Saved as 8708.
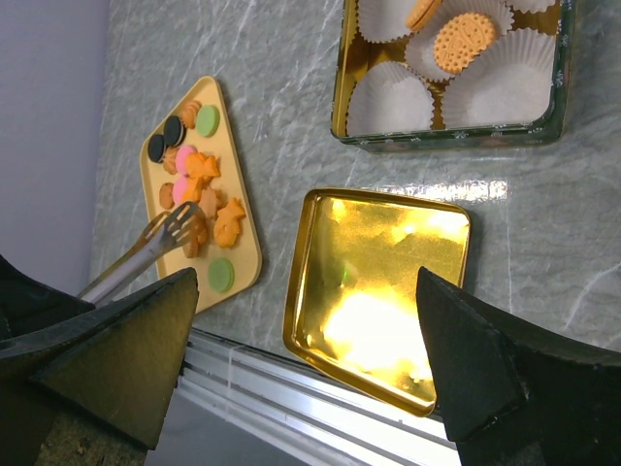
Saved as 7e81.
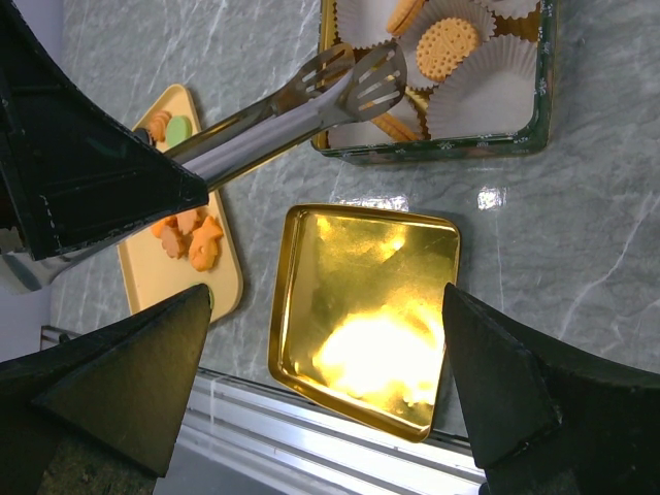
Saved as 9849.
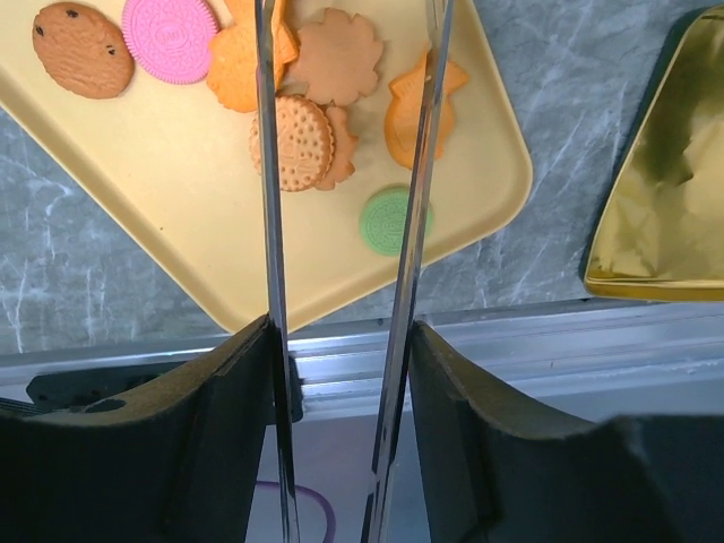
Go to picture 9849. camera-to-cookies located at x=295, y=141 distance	22 centimetres
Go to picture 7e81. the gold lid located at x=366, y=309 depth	35 centimetres
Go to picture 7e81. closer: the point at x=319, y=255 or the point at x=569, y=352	the point at x=569, y=352
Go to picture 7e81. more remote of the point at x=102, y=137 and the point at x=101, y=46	the point at x=101, y=46
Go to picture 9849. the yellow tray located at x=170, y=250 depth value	28 centimetres
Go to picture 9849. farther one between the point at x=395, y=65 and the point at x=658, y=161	the point at x=658, y=161
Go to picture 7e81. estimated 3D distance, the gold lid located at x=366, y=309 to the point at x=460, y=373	23 centimetres
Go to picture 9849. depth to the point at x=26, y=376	33 centimetres
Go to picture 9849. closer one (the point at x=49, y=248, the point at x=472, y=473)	the point at x=472, y=473
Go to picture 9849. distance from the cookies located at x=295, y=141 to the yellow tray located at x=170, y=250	11 centimetres
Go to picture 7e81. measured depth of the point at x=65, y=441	7 centimetres
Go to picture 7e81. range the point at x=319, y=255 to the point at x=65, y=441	32 centimetres
